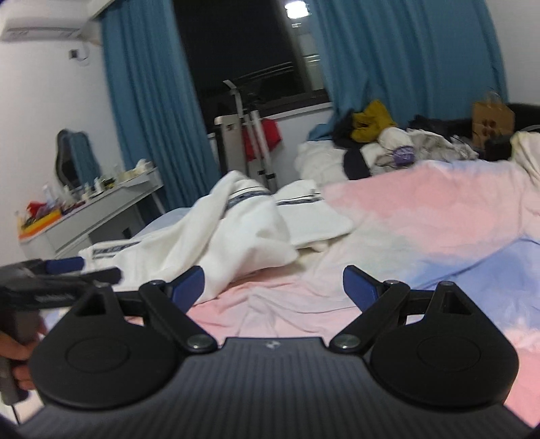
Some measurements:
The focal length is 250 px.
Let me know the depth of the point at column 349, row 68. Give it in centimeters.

About 133.1 cm.

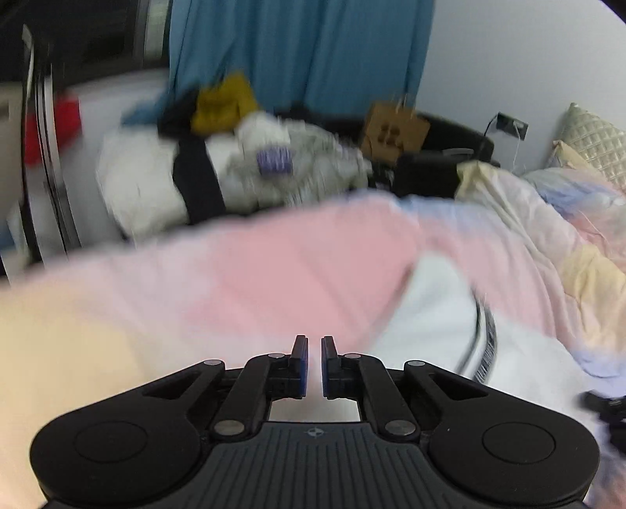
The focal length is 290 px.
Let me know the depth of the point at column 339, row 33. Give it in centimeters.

About 111.2 cm.

